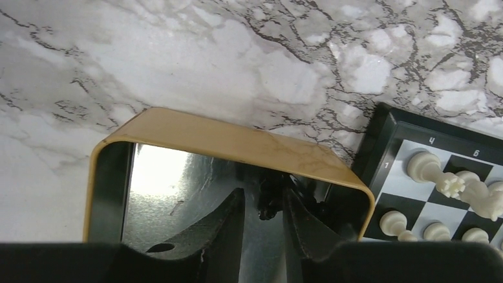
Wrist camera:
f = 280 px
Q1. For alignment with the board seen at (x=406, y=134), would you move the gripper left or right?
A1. right

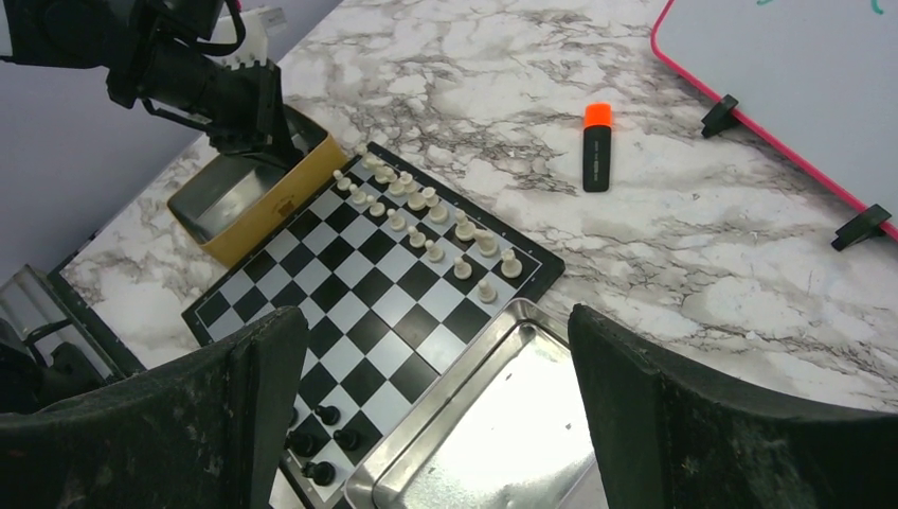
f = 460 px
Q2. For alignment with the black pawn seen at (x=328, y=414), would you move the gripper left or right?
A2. left

